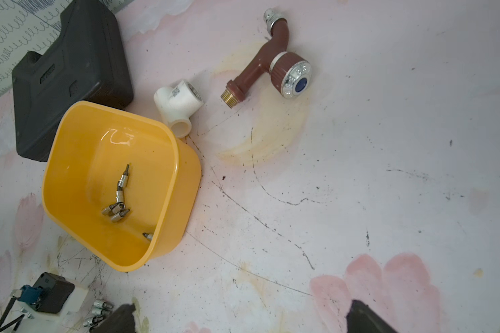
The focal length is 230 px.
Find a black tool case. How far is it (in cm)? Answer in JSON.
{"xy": [80, 70], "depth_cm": 33.6}
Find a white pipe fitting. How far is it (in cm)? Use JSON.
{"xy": [177, 102], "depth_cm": 28.7}
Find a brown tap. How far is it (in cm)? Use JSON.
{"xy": [287, 67], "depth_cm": 22.8}
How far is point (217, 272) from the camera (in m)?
0.274
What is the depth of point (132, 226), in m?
0.337
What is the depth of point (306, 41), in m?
0.261
